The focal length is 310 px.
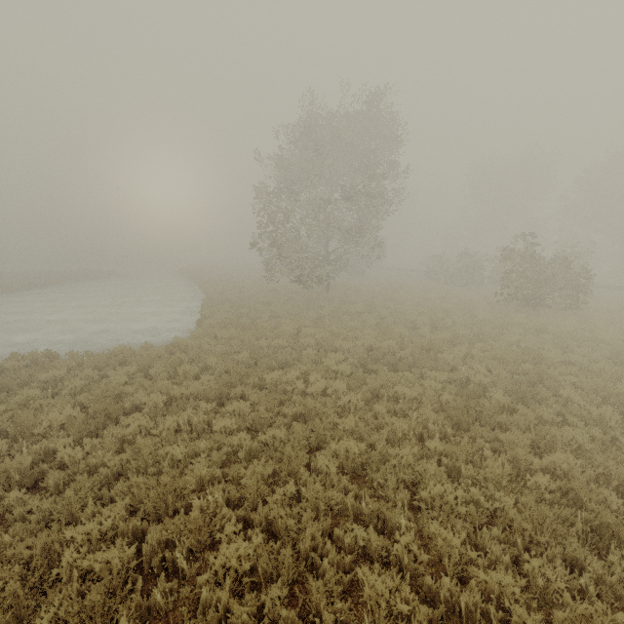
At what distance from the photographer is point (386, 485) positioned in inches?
212

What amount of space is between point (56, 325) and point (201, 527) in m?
19.5

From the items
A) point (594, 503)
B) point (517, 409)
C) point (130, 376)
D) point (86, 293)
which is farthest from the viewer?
point (86, 293)

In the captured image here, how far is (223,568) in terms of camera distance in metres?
3.90

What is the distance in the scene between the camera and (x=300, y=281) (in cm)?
2245

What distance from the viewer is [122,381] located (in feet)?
30.6

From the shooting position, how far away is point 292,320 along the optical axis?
16.7 m

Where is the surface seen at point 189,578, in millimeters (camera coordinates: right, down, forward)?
(-1638, 3569, 4176)

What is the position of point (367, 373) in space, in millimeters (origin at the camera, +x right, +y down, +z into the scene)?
(1749, 1966, 9906)

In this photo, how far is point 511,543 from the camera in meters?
4.46

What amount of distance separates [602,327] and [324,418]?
1557cm

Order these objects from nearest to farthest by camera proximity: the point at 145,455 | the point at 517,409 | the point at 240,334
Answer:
the point at 145,455 → the point at 517,409 → the point at 240,334

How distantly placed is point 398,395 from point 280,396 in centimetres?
324

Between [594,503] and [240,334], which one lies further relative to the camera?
[240,334]

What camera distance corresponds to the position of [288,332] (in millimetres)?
14430

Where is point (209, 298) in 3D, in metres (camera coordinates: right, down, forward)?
(-7.47, -0.96, 22.66)

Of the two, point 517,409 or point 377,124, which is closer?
point 517,409

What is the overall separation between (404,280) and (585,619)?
31.1 meters

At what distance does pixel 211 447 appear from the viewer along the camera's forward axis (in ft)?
21.5

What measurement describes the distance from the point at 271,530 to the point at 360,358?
6334 mm

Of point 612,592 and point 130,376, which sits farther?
point 130,376

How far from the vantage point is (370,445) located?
6605mm

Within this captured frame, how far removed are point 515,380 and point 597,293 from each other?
72.9 ft
